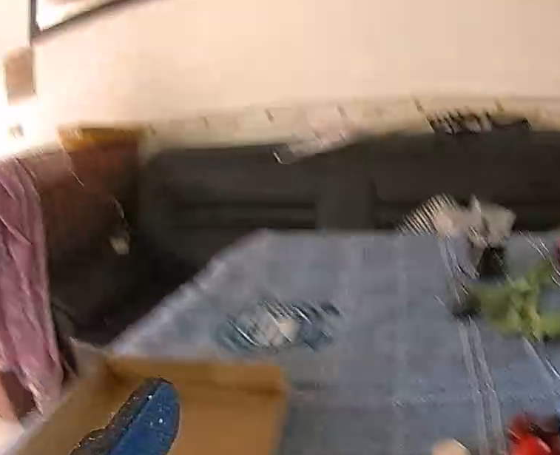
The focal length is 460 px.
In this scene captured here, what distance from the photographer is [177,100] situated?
1.940m

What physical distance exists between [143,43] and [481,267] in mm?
1858

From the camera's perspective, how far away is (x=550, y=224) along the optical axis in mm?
1250

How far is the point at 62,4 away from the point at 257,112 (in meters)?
1.328

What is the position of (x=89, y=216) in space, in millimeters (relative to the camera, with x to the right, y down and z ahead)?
(-750, -48, 1676)

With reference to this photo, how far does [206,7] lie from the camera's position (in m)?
1.767

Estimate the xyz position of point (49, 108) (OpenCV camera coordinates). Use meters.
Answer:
(-1.303, -0.653, 2.242)

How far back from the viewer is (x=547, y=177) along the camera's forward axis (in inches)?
49.59

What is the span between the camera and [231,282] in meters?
0.691

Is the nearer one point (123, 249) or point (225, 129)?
point (123, 249)

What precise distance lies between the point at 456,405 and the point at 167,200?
1546 millimetres

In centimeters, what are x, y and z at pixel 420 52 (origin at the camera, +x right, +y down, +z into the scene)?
(49.0, -65.0, 152.3)

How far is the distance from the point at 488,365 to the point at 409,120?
1.335 m

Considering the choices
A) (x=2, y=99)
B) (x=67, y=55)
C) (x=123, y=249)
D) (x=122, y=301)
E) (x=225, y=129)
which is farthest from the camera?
(x=2, y=99)

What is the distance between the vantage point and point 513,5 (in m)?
1.340

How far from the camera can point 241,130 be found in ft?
6.126

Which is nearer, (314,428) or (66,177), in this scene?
(314,428)

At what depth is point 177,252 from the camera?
1701 millimetres

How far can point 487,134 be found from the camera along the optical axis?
139.5 centimetres

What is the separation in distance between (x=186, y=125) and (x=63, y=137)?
556mm

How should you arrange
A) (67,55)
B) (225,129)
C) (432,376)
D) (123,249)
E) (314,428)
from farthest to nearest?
(67,55), (225,129), (123,249), (432,376), (314,428)

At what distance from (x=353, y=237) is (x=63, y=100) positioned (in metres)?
2.018

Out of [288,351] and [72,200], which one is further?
[72,200]
